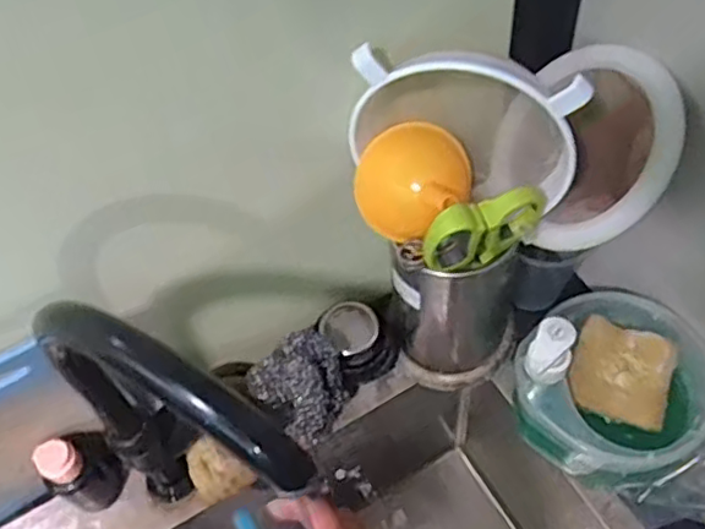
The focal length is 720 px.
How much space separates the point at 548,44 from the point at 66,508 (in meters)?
0.519

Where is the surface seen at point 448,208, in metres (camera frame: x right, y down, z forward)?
(0.059, -0.034, 0.440)

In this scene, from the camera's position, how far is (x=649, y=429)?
0.541 metres

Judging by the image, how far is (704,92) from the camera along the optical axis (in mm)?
458

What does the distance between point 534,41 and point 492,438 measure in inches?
15.66

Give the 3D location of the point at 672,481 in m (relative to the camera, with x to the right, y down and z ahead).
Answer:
(0.259, 0.176, 0.578)

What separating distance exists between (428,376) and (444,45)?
0.284m

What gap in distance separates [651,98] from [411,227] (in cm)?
17.6

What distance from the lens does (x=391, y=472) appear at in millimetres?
773

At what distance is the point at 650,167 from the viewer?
433 mm

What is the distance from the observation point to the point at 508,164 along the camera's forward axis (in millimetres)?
511

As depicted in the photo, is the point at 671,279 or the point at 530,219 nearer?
the point at 530,219

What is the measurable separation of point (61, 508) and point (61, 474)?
8.2 cm

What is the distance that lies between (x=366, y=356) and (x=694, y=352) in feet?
0.865

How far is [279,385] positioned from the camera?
0.582 meters

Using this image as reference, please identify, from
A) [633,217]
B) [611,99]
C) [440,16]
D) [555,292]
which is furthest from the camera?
[555,292]

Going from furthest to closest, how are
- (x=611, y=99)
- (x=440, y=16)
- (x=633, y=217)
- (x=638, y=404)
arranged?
1. (x=440, y=16)
2. (x=638, y=404)
3. (x=611, y=99)
4. (x=633, y=217)

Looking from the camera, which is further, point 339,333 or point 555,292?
point 555,292

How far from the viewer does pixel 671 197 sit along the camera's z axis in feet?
1.743

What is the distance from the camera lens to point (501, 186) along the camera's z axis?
519 millimetres

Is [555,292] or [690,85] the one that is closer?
[690,85]

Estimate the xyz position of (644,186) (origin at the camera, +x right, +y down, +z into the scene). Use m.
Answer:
(0.176, -0.047, 0.432)

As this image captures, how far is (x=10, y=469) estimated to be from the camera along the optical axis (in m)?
0.549
